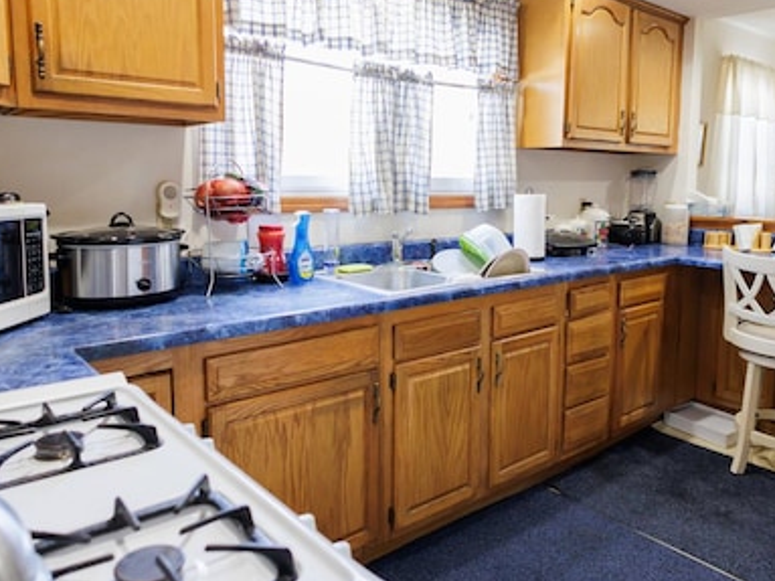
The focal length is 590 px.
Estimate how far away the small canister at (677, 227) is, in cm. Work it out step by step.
Opposite edges: (675, 203), (675, 245)
Actual span: about 24.5 cm
Span in the image = 245 - 203 = 42 px
Depth = focal length * actual span / span in the image = 590 * 24.5 / 42 = 344.2 cm
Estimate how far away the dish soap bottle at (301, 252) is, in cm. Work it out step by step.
Opposite edges: (298, 213), (303, 283)
Actual span: about 24.4 cm
Span in the image = sqrt((303 - 298)^2 + (283 - 213)^2) = 70 px
Depth = focal length * actual span / span in the image = 590 * 24.4 / 70 = 205.7 cm
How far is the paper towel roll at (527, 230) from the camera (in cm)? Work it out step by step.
Opposite edges: (530, 192), (530, 259)
Actual span: about 30.6 cm
Span in the image = 259 - 192 = 67 px
Depth = focal length * actual span / span in the image = 590 * 30.6 / 67 = 269.5 cm
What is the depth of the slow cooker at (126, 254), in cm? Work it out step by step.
Opposite edges: (55, 260), (183, 260)
Actual span: about 33.9 cm
Span in the image = 183 - 55 = 128 px
Depth = focal length * actual span / span in the image = 590 * 33.9 / 128 = 156.3 cm
